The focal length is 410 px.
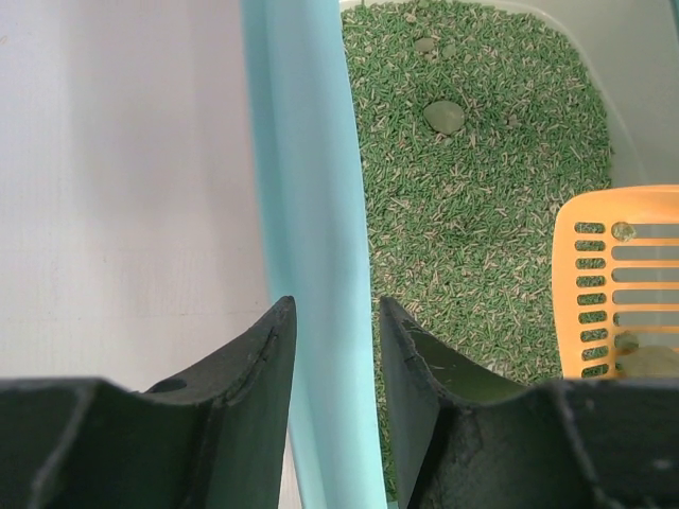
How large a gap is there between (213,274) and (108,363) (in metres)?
0.093

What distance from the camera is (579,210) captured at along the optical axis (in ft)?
0.618

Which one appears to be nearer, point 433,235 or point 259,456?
point 259,456

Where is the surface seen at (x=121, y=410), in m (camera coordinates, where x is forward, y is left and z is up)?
(0.037, 0.020, -0.014)

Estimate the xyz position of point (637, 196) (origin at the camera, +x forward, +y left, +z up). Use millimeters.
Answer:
(185, -134, 27)

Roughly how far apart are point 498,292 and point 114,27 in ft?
1.172

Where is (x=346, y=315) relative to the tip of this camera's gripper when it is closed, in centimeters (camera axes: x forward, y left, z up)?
(2.8, -0.4, -0.7)

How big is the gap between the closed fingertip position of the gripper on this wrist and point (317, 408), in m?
0.085

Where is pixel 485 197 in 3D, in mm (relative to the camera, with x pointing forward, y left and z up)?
(336, -116, 47)

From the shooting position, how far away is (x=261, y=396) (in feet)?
0.274

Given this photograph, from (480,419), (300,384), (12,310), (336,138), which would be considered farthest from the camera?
(12,310)

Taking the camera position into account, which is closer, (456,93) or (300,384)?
(300,384)

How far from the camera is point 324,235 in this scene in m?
0.181

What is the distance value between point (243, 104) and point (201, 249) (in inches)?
4.54

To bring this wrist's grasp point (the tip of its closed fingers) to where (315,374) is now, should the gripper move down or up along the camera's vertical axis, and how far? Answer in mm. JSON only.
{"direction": "down", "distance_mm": 41}

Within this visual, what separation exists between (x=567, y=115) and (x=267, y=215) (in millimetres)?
282

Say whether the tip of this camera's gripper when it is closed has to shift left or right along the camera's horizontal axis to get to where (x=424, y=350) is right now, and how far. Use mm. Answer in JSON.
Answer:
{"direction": "right", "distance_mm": 21}

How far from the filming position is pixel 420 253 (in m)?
0.329

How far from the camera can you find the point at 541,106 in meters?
0.345

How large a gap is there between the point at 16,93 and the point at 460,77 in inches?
12.99

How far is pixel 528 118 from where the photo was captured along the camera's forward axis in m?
0.341

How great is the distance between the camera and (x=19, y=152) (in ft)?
0.918

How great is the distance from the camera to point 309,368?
0.213 meters

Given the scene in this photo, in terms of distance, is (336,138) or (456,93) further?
(456,93)

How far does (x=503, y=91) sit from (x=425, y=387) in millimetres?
334

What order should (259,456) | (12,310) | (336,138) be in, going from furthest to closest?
(12,310) > (336,138) > (259,456)

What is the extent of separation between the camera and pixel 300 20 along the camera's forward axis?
0.173 metres
